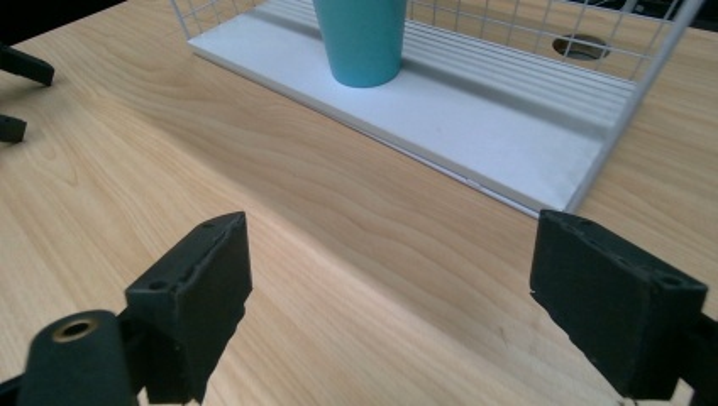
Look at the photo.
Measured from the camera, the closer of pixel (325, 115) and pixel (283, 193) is pixel (283, 193).
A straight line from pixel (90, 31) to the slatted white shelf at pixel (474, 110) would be 47.6 centimetres long.
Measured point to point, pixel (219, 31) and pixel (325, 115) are 19.8 centimetres apart.
